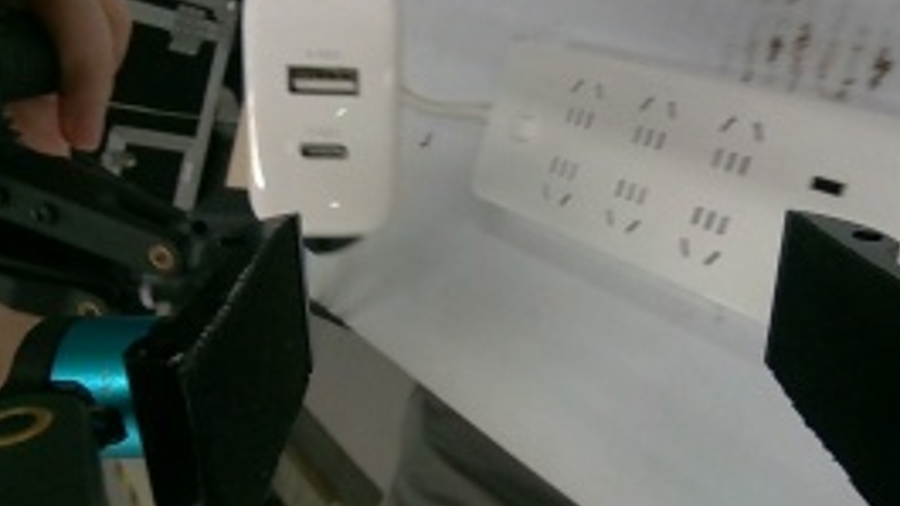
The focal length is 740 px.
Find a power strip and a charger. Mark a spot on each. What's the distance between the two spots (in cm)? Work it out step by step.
Power strip: pixel (697, 178), depth ≈ 31.1 cm
Charger: pixel (320, 96), depth ≈ 15.8 cm
Difference across the image ≈ 12.8 cm
Depth difference = 31.1 - 15.8 = 15.3 cm
Straight-line distance = √(difference across the image² + depth difference²) = √(12.8² + 15.3²) = 19.9 cm
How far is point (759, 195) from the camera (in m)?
0.291
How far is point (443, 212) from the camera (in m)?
0.469
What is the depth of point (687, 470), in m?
0.337
